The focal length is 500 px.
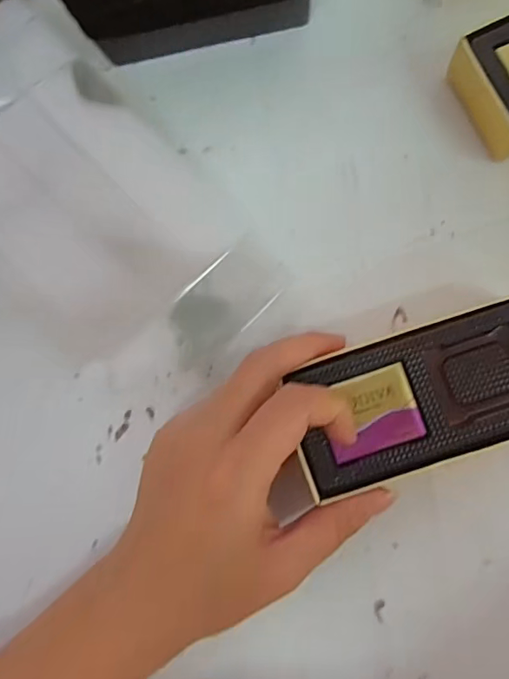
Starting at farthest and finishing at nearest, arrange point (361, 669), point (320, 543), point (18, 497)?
point (18, 497)
point (361, 669)
point (320, 543)

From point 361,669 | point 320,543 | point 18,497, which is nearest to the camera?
point 320,543

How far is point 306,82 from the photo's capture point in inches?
9.75

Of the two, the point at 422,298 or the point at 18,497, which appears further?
the point at 18,497

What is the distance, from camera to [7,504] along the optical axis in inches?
10.38

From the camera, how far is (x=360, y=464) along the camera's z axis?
21.1cm

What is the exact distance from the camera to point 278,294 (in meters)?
0.247

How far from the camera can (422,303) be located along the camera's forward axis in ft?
0.780

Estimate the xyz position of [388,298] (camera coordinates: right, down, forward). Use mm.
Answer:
(66, -21, 240)

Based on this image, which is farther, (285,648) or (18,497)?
(18,497)

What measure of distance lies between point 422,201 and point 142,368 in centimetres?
16.1

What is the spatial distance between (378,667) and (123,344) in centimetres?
18.5

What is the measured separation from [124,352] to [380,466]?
13.0cm

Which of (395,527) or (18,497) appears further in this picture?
(18,497)

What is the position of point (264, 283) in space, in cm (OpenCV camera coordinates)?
(0.6, -2.9, 24.8)

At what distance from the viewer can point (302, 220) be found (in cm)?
24.7

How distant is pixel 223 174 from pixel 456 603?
0.228m

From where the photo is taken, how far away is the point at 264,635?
0.240 metres

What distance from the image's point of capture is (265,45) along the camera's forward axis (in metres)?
0.252

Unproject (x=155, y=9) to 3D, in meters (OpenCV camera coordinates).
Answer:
(-0.044, -0.149, 0.218)

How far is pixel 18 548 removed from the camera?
260mm

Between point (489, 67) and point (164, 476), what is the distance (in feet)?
0.747

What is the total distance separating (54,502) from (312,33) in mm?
267
